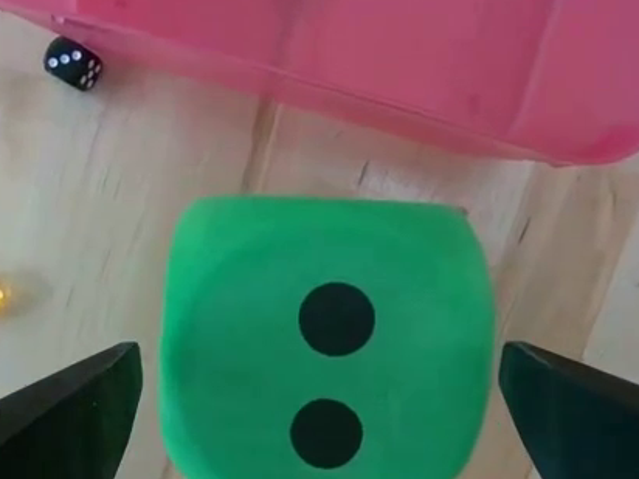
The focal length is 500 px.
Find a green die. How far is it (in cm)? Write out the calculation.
Pixel: (326, 357)
Endpoints: (161, 352), (492, 367)
Span in pixels = √((492 - 161)² + (367 - 352)²) = 331 px
Real span ≈ 7.1 cm
Depth = focal length · real span / span in pixels = 500 · 7.1 / 331 = 10.7 cm
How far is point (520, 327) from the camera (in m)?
0.192
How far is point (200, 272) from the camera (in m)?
0.104
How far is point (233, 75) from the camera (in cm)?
14.4
